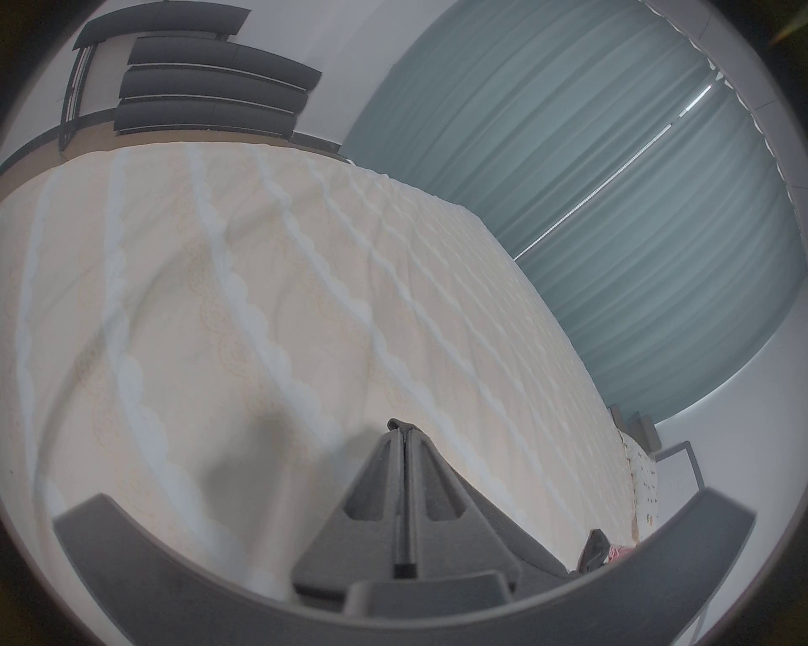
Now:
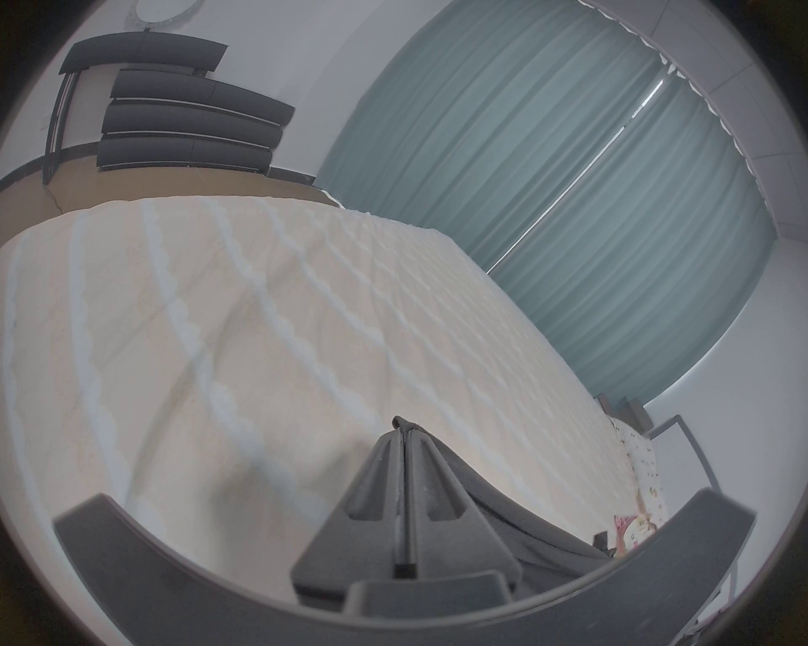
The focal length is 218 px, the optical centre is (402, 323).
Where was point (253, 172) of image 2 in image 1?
[276, 137]
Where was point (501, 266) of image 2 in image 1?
[529, 254]
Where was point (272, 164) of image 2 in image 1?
[295, 129]
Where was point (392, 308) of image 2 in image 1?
[393, 280]
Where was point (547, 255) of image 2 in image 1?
[579, 249]
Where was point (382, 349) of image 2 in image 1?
[367, 331]
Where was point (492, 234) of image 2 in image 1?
[523, 219]
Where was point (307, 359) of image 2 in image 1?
[253, 335]
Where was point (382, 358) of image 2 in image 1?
[365, 342]
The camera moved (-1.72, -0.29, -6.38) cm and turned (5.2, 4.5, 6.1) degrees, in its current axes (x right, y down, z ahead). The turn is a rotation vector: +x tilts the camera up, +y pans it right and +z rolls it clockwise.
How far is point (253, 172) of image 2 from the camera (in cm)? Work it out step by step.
Same point in image 1: (276, 137)
Lens distortion: too large to triangulate
Estimated depth ≈ 121.8 cm
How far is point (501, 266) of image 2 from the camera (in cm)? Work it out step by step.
Same point in image 1: (529, 254)
Lens distortion: too large to triangulate
Estimated depth ≈ 128.8 cm
